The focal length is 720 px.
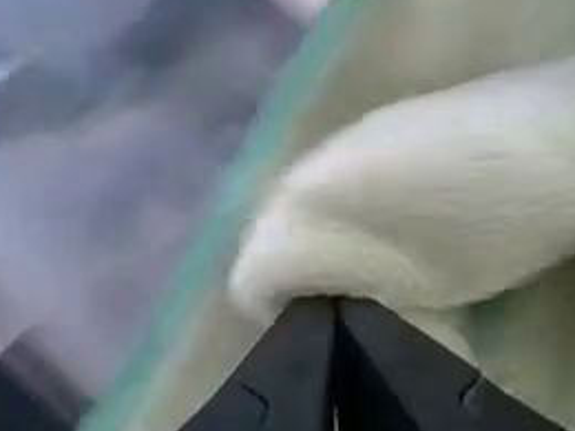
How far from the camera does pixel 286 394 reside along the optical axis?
2.82 inches

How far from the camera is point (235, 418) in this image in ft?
0.218

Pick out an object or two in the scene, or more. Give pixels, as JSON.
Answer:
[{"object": "light green towel", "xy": [434, 215]}]

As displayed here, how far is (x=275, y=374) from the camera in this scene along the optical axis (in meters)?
0.076

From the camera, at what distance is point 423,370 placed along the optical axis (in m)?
0.078

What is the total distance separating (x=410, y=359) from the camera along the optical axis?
0.081 m

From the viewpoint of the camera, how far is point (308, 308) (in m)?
0.098
